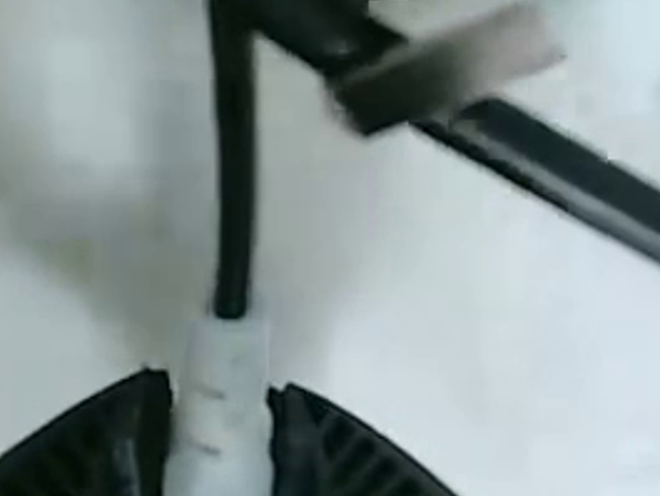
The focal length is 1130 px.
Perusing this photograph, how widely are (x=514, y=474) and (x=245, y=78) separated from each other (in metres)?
0.066

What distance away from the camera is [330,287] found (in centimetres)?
12.3

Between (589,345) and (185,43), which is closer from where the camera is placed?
(185,43)

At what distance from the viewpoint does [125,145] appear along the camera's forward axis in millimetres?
112

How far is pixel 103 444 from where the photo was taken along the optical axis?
0.379ft

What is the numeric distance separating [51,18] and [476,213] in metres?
0.045

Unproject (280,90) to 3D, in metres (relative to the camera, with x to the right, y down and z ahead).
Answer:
(-0.005, -0.015, 0.106)

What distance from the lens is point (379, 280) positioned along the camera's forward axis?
121 millimetres

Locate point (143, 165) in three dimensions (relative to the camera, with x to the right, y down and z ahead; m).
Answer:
(-0.019, -0.008, 0.113)

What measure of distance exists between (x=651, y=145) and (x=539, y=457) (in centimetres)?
4.7

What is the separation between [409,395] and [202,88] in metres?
0.047

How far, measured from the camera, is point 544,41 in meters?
0.086

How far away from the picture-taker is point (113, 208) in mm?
118

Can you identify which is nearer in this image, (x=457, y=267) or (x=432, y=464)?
(x=457, y=267)

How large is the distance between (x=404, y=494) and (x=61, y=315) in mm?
47

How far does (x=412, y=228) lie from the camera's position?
0.115m

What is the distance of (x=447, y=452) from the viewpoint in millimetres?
139

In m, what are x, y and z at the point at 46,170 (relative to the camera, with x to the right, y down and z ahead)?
(-0.029, -0.008, 0.116)

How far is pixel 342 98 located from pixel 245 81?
0.052ft

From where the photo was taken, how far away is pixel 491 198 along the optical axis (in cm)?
11.2
